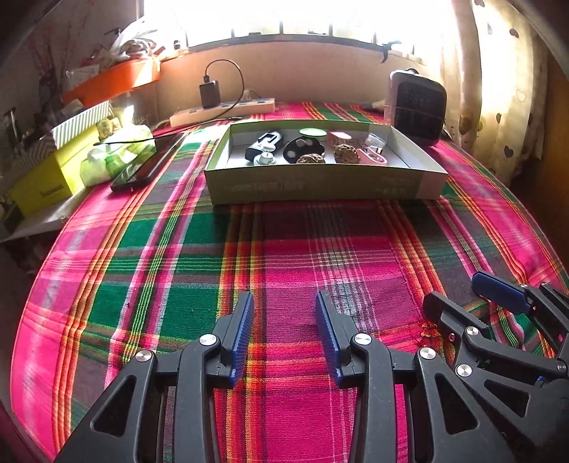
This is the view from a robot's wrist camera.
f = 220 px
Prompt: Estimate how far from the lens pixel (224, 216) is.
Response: 184 mm

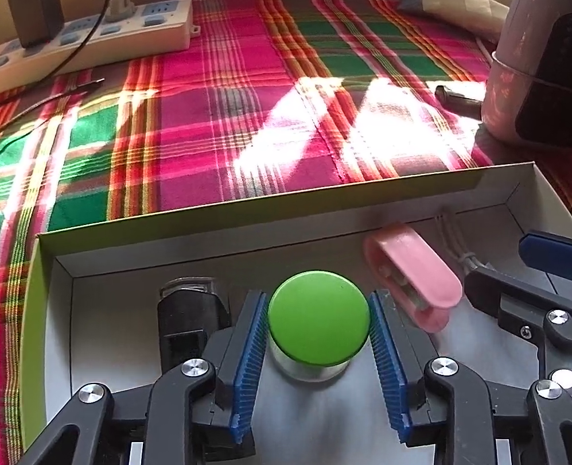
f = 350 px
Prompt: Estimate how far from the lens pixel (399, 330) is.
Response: 92 mm

